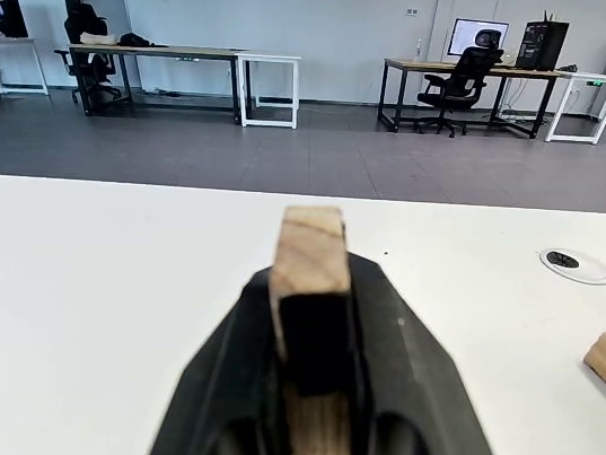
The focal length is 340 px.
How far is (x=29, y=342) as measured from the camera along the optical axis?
213 millimetres

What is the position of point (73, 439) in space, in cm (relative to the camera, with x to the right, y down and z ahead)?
(-11.7, 10.8, 16.3)

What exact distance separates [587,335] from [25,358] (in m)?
0.382

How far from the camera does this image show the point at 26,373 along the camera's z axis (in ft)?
0.633

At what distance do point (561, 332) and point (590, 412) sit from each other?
2.80 inches

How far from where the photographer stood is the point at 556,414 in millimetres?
190

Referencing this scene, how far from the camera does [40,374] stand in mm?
193

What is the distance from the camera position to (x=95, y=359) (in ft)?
0.669

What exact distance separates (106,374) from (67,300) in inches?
3.37

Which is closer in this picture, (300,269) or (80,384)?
(300,269)

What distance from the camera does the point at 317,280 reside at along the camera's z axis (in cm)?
6.1

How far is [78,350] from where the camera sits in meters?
0.209

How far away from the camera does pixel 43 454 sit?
15.6cm

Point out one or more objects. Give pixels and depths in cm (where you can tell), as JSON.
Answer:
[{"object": "round cable port", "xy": [576, 264]}, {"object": "stick", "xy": [310, 247], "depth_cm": 7.0}]

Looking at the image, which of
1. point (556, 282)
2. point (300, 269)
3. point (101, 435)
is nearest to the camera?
point (300, 269)

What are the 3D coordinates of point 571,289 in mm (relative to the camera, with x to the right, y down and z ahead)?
(233, 54, 302)

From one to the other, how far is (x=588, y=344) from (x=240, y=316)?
0.281m

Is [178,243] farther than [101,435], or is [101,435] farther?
[178,243]
